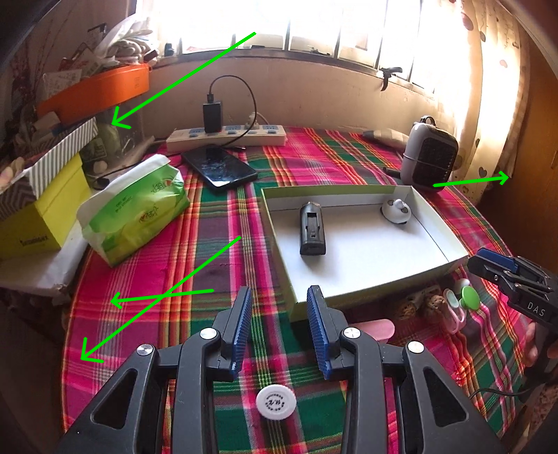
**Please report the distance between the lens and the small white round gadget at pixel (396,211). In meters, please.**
Estimated at 0.268 m.

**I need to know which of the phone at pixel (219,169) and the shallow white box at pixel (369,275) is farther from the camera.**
Probably the phone.

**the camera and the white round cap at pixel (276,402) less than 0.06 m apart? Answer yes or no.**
no

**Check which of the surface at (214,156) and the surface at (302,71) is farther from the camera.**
My answer is the surface at (302,71).

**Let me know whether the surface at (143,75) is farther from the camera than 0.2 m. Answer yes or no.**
yes

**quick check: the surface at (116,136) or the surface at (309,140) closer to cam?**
The surface at (116,136) is closer.

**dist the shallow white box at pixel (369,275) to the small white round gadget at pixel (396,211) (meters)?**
They're about 0.119 m apart.

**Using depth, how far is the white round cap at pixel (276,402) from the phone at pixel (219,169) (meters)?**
It comes to 0.312 m.

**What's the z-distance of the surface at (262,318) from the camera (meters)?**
Somewhere near 0.173 m.

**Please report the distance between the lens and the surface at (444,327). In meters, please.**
0.165 m or so.

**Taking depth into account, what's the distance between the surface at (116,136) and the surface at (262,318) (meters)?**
Roughly 0.464 m.

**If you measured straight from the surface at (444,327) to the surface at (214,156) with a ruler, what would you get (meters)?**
Around 0.421 m.

